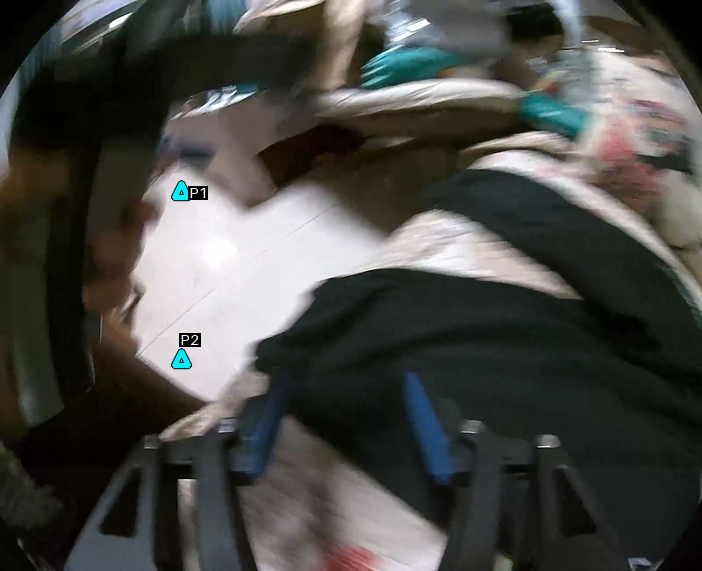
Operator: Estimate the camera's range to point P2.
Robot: Point P2 sits about 62.7 centimeters away.
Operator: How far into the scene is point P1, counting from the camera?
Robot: About 136.6 centimeters from the camera.
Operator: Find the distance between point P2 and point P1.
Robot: It's about 128.4 centimeters.
